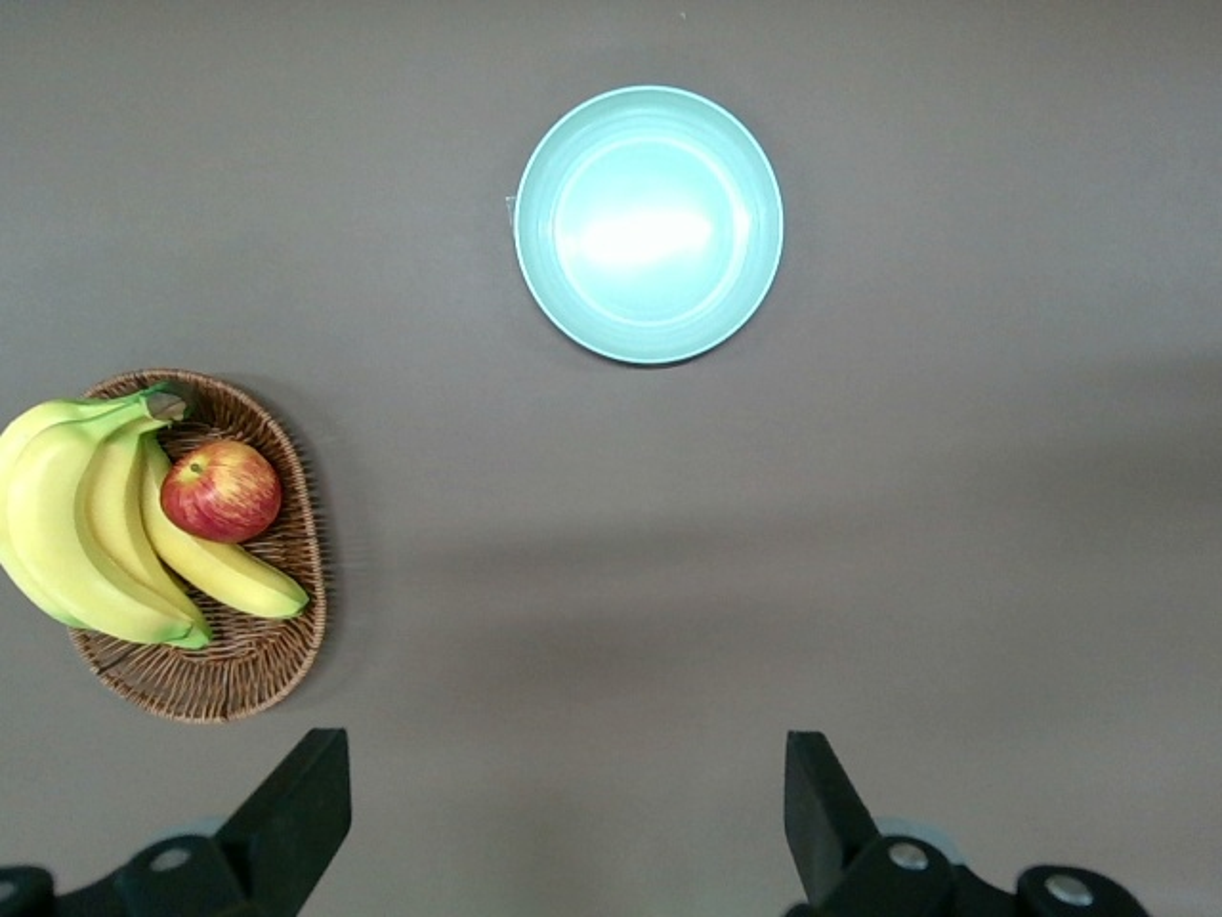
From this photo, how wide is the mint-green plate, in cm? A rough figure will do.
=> Just about 20cm.
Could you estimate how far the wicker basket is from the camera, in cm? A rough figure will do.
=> It's 59cm away.
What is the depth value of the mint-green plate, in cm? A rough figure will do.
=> Its depth is about 56cm.
